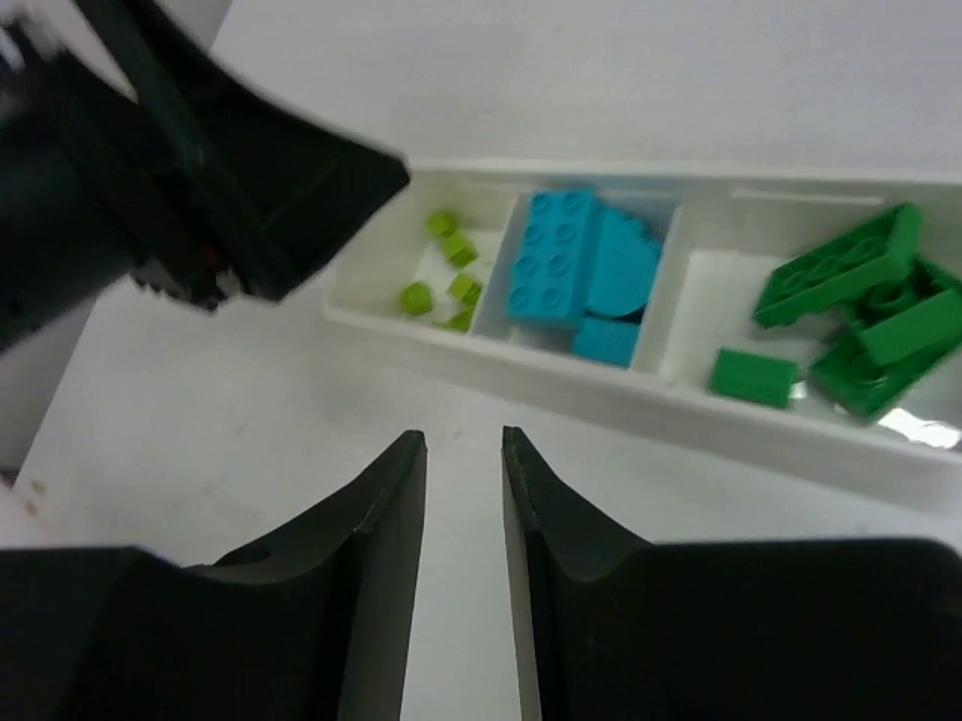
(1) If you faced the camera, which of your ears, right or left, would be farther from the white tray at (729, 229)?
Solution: Right
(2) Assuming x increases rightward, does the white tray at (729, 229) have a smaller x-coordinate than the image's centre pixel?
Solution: No
